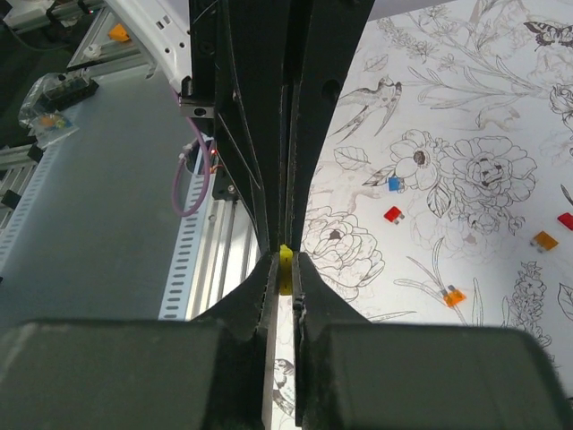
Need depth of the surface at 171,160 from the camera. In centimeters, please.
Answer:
60.2 cm
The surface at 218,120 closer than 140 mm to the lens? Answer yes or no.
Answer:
No
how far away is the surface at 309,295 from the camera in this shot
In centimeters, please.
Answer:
9.5 cm
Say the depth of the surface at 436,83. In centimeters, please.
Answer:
52.0 cm
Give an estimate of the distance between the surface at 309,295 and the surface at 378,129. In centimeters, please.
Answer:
45.8 cm
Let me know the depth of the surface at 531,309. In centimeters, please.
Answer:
34.3 cm
